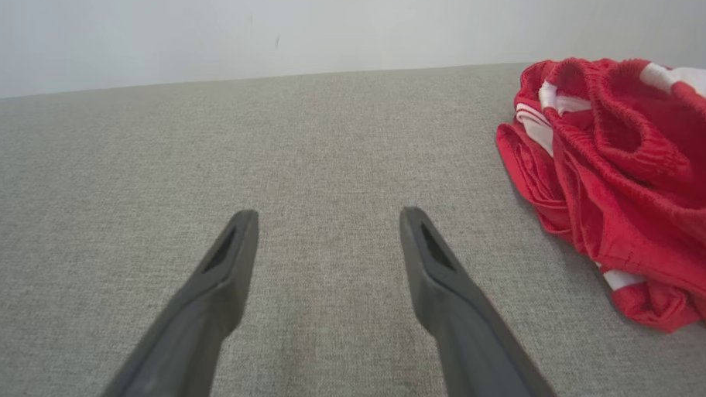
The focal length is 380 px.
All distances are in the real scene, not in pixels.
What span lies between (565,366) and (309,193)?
157mm

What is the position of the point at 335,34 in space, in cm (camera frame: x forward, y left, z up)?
(55.2, 2.6, 24.4)

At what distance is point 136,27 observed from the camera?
53.8 cm

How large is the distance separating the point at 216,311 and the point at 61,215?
0.219 m

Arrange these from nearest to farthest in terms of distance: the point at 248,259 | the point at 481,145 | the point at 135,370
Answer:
the point at 135,370, the point at 248,259, the point at 481,145

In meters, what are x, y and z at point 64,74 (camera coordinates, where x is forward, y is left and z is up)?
(0.578, 0.465, 0.199)

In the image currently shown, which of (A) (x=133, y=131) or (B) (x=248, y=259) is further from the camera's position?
(A) (x=133, y=131)

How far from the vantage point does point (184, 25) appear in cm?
54.0

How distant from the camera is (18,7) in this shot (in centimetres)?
51.6

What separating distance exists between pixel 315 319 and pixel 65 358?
4.55 inches

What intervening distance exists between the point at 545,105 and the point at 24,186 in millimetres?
348

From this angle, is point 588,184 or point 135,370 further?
point 588,184

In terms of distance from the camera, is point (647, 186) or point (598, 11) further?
point (598, 11)

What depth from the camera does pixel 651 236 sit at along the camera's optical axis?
0.528 ft

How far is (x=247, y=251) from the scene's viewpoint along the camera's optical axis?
0.095 m

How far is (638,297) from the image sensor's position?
0.169 metres

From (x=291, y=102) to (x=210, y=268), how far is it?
0.281 meters

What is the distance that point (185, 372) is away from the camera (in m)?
0.065

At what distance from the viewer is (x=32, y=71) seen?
574 mm

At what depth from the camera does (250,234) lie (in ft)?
0.326

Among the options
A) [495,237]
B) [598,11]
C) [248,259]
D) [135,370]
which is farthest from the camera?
[598,11]

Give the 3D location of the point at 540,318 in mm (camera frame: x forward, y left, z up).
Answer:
(175, -84, -54)

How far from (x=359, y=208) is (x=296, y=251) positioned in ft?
0.153
